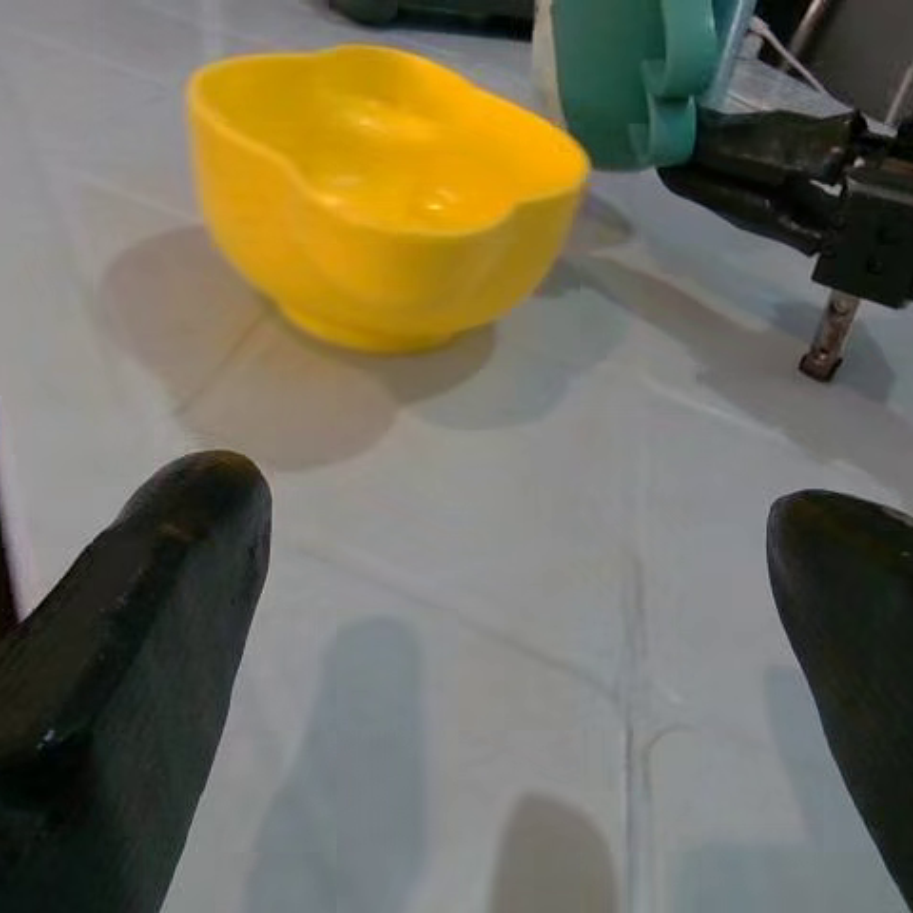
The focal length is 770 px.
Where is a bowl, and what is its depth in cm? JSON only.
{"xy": [385, 189], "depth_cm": 26.5}
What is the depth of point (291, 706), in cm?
13.4
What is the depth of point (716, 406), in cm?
24.1
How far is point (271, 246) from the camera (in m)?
0.190
